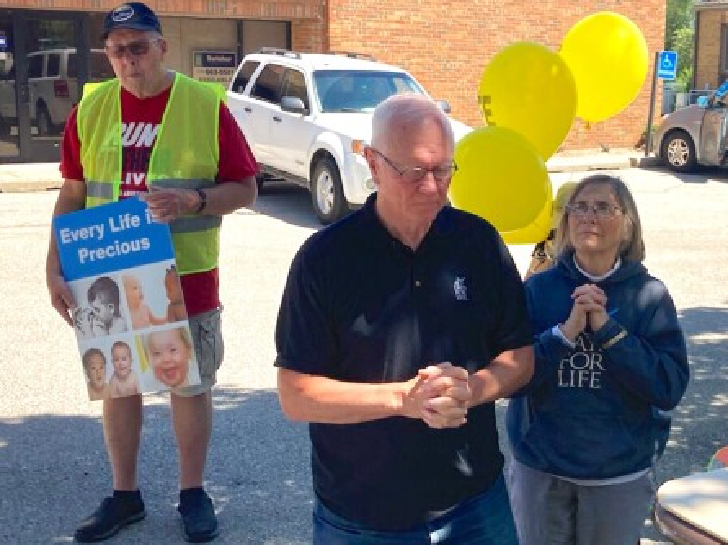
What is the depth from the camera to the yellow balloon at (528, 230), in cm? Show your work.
Opposite edges: (502, 237), (554, 191)
True size across the line of sight ≈ 26.9 cm
Size in pixels = √((554 − 502)² + (237 − 191)²) = 69 px
Focal length ≈ 1100 px
Depth = focal length × true size / size in pixels = 1100 × 26.9 / 69 = 428.8 cm
